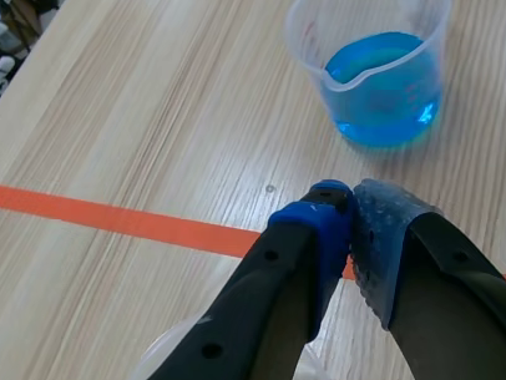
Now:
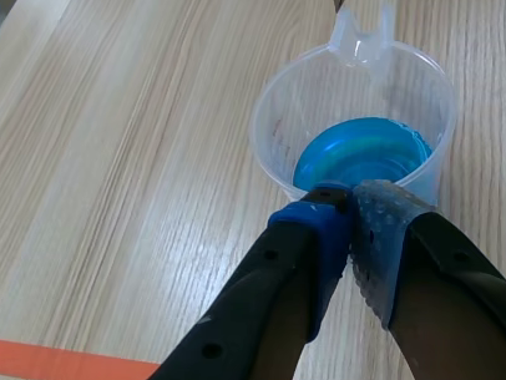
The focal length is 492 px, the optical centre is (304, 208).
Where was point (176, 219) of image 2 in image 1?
[225, 116]
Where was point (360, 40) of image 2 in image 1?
out of view
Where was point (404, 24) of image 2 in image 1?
out of view
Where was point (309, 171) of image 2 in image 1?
[337, 74]
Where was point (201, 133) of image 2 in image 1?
[252, 49]
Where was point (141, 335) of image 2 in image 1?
[188, 201]
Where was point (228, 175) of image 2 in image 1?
[271, 82]
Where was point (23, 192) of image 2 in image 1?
[104, 91]
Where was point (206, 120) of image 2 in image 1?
[257, 38]
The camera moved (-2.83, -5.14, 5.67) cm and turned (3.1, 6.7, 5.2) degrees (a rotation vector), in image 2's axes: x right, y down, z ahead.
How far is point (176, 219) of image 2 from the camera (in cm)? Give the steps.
In image 1: (225, 116)
Lens distortion: small
Without the rotation = (225, 116) rotated by (-3.1, -6.7, -5.2) degrees = (159, 151)
Parallax in y = 151 - 219 = -68 px
Pixels from centre = 151 - 208 = -57 px
Depth = (focal length * move down - pixels from centre * move ahead) / parallax = (492 * (-5.14) - (-57) * 5.67) / (-68) = (-2528.88 - (-323.19)) / (-68) = -2205.69 / (-68) = 32.4 cm
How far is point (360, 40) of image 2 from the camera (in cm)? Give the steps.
In image 1: out of view, so can't triangulate
Depth ≈ 24.8 cm
